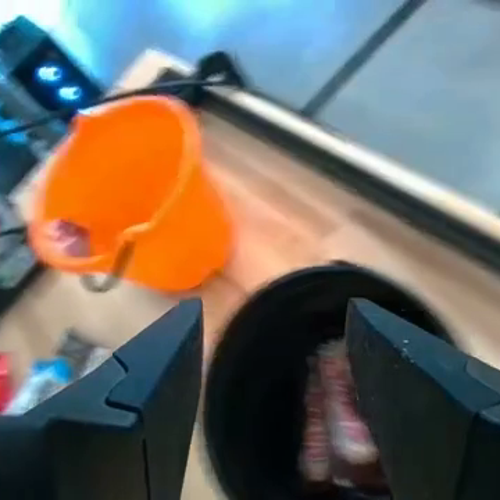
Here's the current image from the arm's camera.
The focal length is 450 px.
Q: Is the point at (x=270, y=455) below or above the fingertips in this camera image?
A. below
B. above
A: A
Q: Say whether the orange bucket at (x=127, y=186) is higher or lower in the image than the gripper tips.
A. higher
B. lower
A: A
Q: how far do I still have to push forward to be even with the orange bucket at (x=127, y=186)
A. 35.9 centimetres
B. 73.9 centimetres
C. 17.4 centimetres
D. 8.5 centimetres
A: A
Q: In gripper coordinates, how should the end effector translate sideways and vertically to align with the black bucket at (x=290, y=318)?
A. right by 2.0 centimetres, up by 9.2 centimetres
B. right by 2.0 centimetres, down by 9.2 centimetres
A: B
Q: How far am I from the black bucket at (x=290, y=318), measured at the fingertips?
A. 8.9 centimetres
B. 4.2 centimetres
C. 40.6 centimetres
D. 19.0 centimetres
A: D
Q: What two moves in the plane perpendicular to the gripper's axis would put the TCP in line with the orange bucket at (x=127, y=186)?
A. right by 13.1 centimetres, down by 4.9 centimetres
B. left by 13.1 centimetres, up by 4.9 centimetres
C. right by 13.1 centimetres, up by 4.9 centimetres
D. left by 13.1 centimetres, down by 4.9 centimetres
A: D
